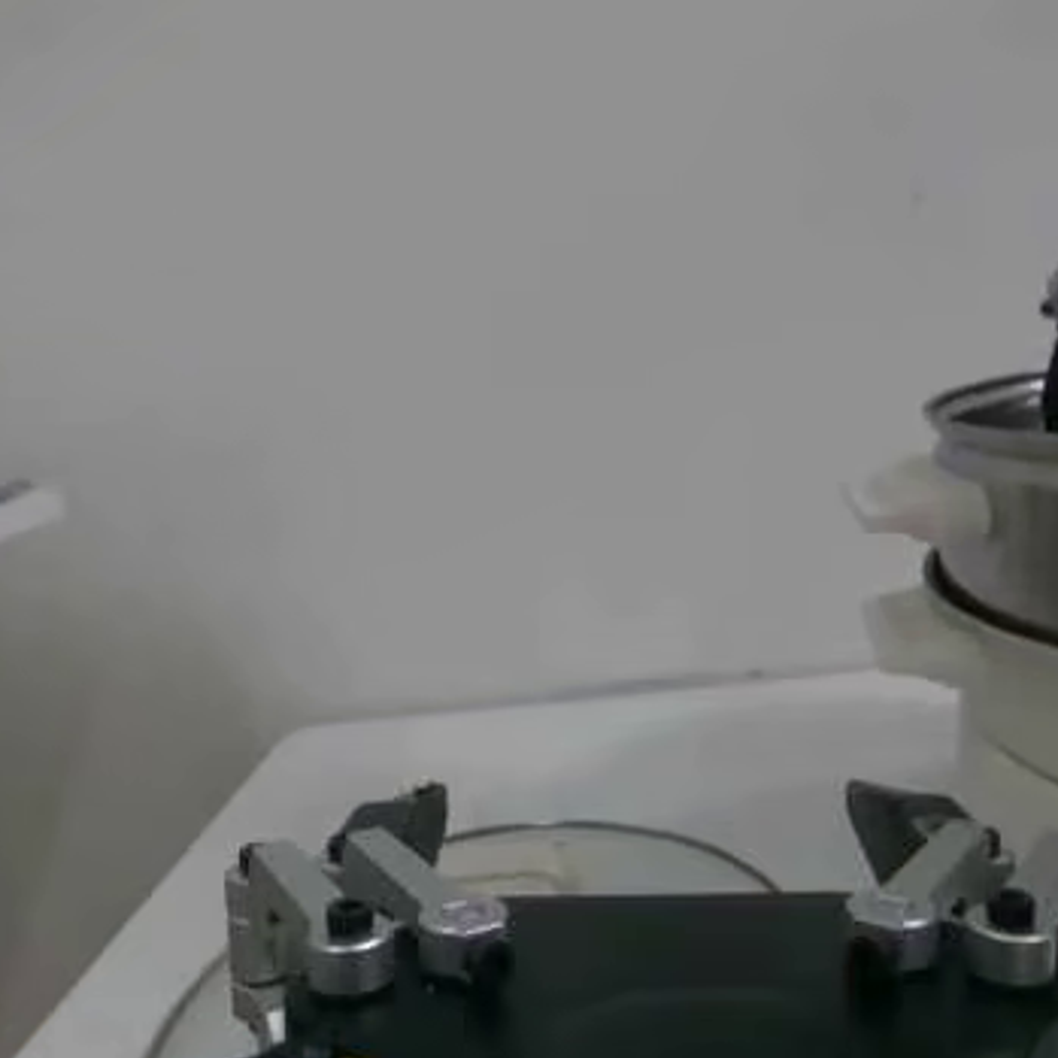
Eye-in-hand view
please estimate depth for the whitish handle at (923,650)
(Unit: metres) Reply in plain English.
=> From the lens, the whitish handle at (923,650) is about 0.402 metres away.
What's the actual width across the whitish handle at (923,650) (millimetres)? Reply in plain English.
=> Edge to edge, the whitish handle at (923,650) spans 31 millimetres.
